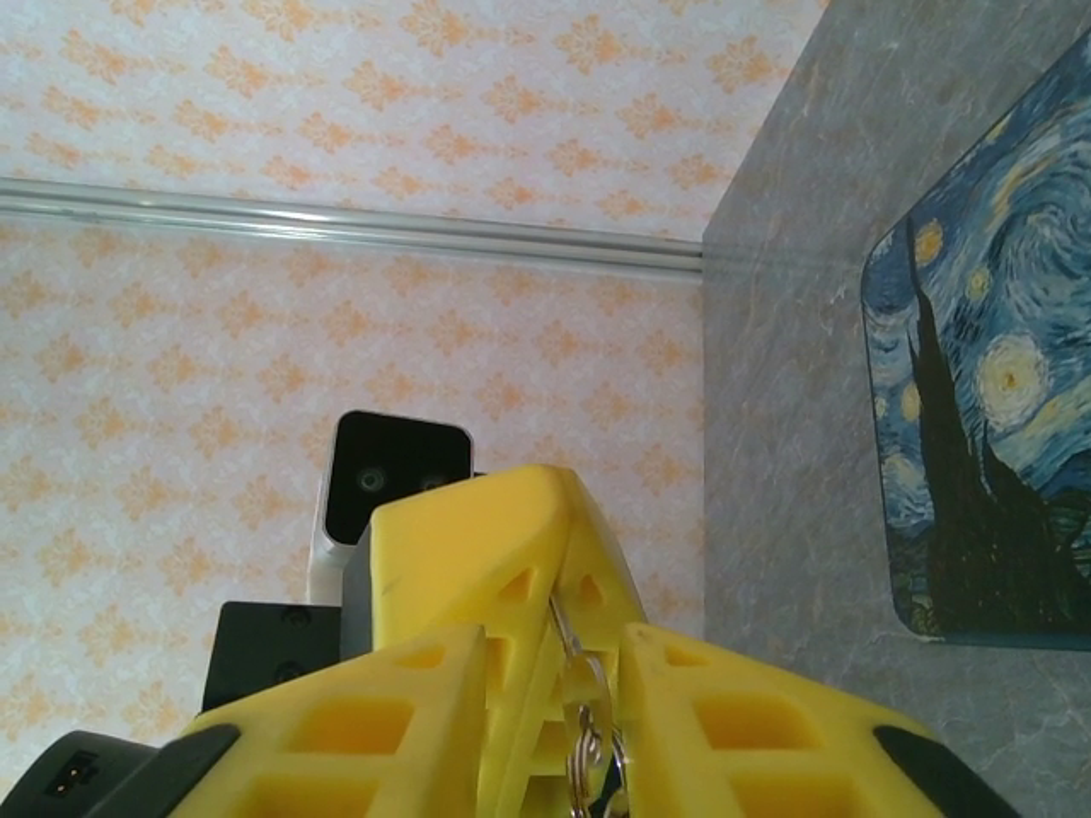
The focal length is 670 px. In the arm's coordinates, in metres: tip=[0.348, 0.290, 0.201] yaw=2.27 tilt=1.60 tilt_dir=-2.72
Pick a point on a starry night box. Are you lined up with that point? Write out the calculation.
Starry night box: pixel (975, 293)
Going straight down, the gripper lands: right of the image
Offset right in the image ≈ 0.060 m (measured in the arm's xy plane; from this camera angle, the point appears left of the landing spot)
Offset up in the image ≈ 0.090 m
Image right, in the arm's axes = (cos(yaw), sin(yaw)) = (cos(2.27), sin(2.27)) = (-0.644, 0.765)
Image up, in the arm's axes = (-sin(yaw), cos(yaw)) = (-0.765, -0.644)
Move = offset right × image right + offset up × image up = 0.060 × (-0.644, 0.765) + 0.090 × (-0.765, -0.644) = (-0.107, -0.012) m
New position = tip + move = (0.348, 0.290) + (-0.107, -0.012) = (0.241, 0.278) m
Length of the move = √((-0.107)² + (-0.012)²) = 0.108 m
Lined up (within 0.02 m)? 0.108 ≥ 0.02, so no
